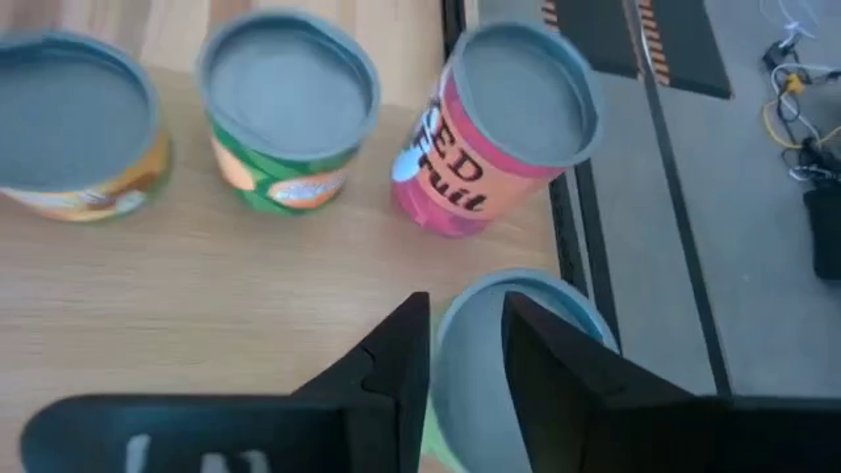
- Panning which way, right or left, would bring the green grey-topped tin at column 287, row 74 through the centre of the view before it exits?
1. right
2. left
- 2
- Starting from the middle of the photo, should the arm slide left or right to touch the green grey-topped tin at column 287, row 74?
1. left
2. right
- 1
